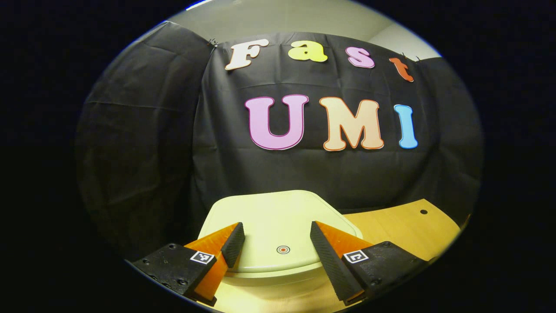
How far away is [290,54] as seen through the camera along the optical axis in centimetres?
57.3

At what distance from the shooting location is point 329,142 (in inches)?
23.56

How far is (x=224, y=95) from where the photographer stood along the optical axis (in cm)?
64.6

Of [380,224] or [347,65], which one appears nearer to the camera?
[380,224]

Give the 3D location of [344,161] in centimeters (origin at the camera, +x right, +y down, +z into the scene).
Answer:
(31.2, 2.2, 59.3)

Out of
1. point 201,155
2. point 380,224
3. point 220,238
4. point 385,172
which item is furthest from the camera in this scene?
point 201,155

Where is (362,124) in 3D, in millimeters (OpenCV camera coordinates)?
(416, -182, 562)

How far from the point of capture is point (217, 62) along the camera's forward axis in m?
0.62

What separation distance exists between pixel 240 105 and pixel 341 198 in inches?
29.46

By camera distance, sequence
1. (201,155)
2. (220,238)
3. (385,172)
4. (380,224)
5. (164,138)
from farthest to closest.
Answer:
(201,155) → (385,172) → (164,138) → (380,224) → (220,238)

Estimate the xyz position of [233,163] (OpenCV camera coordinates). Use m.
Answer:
(-0.236, 0.032, 0.695)

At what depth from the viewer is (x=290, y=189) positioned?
26.22 inches

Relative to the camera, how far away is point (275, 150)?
2.100ft

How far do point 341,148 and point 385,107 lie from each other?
0.39 metres

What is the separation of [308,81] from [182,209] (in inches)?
40.82

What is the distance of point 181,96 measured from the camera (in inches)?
20.88

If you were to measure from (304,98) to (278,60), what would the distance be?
32.1 centimetres

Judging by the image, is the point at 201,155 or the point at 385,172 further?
the point at 201,155

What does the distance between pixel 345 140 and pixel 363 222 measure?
0.43 metres

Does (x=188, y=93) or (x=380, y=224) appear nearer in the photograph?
(x=380, y=224)

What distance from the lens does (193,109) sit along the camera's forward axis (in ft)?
2.11

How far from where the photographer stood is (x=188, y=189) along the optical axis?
2.171 ft

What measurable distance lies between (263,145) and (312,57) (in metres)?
0.65
